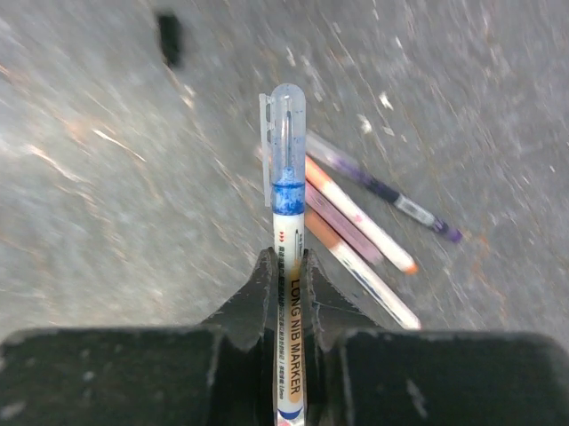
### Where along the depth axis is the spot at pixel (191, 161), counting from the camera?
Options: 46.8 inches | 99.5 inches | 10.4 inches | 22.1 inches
10.4 inches

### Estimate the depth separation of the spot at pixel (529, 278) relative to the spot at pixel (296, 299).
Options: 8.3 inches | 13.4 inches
8.3 inches

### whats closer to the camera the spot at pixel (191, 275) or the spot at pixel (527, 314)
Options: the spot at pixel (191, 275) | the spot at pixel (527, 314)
the spot at pixel (191, 275)

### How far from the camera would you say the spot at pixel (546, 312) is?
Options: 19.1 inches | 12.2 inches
12.2 inches

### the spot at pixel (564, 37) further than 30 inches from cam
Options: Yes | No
No

